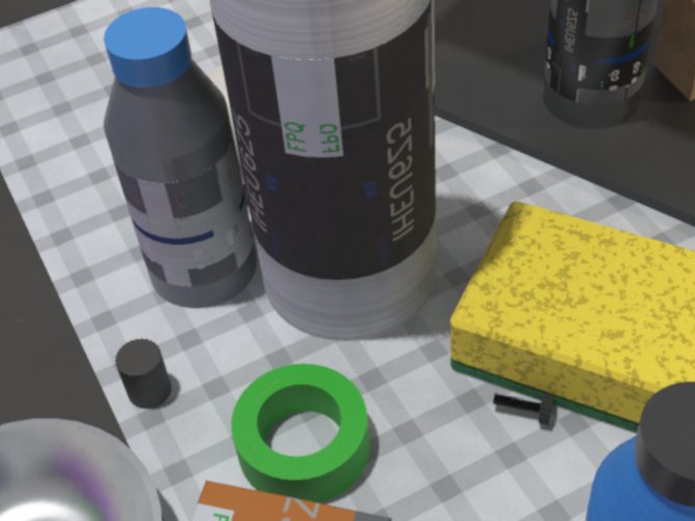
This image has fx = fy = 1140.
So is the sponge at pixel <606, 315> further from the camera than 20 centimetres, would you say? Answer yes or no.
yes
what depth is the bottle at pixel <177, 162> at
about 42.7 centimetres
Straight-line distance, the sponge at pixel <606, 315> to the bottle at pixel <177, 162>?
about 17.3 centimetres
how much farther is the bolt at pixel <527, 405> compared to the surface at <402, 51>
about 6.7 centimetres
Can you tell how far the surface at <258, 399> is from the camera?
about 43.7 centimetres
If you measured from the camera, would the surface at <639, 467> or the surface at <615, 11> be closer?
the surface at <639, 467>
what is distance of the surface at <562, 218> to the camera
about 47.0 centimetres
